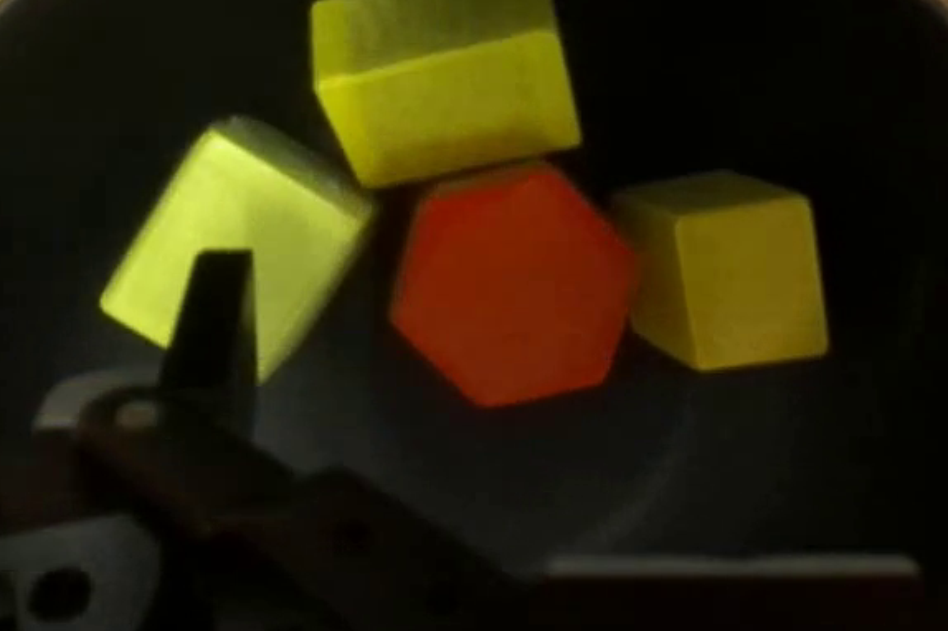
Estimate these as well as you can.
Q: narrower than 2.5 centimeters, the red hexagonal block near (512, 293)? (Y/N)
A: N
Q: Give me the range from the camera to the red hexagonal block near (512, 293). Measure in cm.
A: 18
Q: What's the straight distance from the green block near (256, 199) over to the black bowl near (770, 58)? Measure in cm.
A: 8
